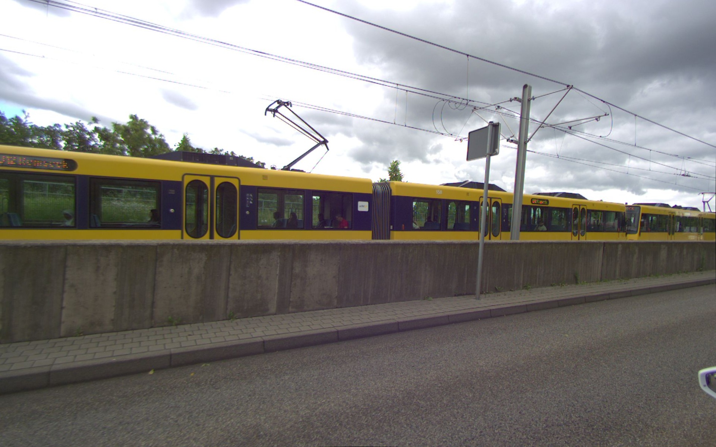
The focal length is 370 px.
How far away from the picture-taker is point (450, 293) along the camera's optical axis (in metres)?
7.15

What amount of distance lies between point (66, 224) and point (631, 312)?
44.9ft

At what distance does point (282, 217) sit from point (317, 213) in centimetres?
161

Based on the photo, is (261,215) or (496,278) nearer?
(496,278)

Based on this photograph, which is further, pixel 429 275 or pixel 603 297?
pixel 603 297

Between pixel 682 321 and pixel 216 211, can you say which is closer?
pixel 682 321

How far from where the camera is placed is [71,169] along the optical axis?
8.27 metres

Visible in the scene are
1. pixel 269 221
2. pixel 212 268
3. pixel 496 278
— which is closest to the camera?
pixel 212 268

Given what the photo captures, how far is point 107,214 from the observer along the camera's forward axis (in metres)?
8.74

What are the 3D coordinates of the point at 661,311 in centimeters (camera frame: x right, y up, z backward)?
(571, -156, -698)

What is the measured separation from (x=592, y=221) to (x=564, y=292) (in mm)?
15345

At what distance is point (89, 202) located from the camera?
8434 mm

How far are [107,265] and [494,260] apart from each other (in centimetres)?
683

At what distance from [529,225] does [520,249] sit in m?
10.5

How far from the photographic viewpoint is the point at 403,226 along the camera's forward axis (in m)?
13.5

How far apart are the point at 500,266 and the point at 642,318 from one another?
2564 millimetres

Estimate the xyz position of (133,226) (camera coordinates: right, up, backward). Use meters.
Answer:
(-5.51, 0.00, -8.91)

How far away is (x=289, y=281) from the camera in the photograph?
5.50m

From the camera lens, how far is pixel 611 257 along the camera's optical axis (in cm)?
1037

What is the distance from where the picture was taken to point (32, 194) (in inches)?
311

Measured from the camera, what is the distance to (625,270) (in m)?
10.7

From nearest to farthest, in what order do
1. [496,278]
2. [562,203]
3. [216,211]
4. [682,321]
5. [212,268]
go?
1. [212,268]
2. [682,321]
3. [496,278]
4. [216,211]
5. [562,203]

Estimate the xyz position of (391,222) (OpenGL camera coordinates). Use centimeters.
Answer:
(111, 13, -1326)
